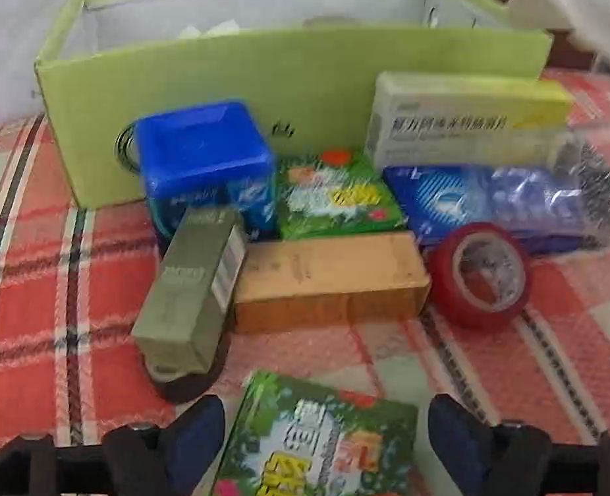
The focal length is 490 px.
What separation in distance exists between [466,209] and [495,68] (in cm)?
8.9

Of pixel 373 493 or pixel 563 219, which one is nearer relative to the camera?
pixel 373 493

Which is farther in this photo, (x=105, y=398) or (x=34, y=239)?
(x=34, y=239)

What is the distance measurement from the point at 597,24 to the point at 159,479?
0.185 meters

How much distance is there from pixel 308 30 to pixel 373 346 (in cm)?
14.7

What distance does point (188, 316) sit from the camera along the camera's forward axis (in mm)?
161

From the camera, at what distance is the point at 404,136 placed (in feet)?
0.815

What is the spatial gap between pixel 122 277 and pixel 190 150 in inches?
2.77

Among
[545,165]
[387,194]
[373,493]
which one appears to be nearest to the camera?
[373,493]

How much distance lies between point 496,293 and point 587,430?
0.076 meters

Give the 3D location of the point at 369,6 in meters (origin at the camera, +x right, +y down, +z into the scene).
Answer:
(0.051, -0.199, 0.366)

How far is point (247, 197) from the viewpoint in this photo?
0.675 feet

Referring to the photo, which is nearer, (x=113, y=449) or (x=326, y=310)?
(x=113, y=449)

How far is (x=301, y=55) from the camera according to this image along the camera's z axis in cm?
22.3

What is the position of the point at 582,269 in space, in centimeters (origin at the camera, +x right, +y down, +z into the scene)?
(15.8, 1.0, 24.8)

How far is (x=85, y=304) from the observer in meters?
0.210

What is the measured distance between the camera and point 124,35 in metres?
0.329

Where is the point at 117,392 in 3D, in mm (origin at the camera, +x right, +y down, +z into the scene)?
(-77, 57, 182)

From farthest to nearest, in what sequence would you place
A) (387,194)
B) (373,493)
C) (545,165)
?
(545,165) → (387,194) → (373,493)

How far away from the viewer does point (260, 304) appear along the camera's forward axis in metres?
0.195

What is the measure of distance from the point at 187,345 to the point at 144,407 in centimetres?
4.5

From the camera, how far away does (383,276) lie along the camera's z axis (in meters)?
0.203

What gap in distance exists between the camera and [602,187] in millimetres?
254
